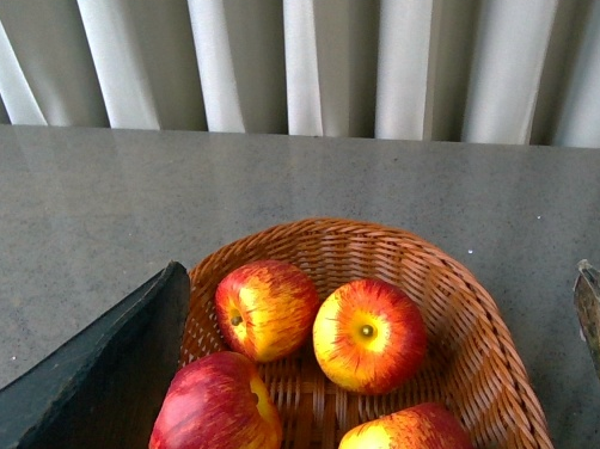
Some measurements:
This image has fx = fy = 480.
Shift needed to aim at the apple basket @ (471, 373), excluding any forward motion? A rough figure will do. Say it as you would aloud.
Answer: right: eight centimetres, then down: nineteen centimetres
